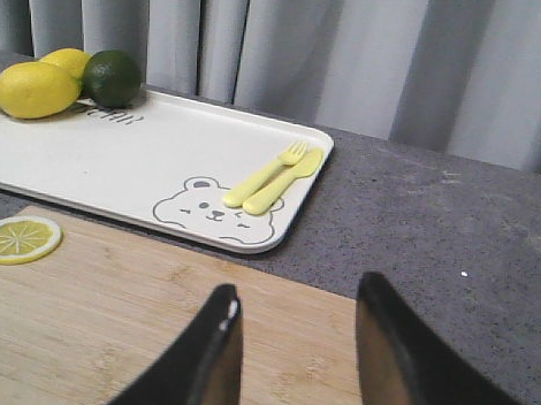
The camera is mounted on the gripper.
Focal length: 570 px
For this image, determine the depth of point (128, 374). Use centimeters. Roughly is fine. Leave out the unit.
35
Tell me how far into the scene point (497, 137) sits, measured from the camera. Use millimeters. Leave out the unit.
721
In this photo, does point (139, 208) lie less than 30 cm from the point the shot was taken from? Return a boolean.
false
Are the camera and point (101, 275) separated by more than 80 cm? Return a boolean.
false
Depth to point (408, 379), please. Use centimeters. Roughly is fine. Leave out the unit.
8
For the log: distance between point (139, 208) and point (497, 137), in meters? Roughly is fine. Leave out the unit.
0.47
